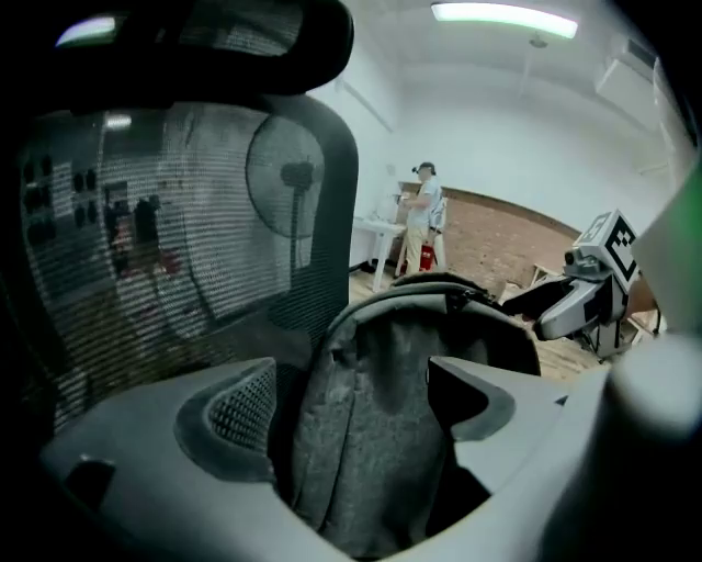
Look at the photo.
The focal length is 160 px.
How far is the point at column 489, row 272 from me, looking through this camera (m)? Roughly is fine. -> 2.1
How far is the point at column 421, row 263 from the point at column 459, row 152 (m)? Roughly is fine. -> 1.8
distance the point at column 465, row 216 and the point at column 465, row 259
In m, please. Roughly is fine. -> 0.6
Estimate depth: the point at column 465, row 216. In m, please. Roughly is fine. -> 2.1
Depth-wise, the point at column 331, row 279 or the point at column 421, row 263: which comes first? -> point at column 331, row 279
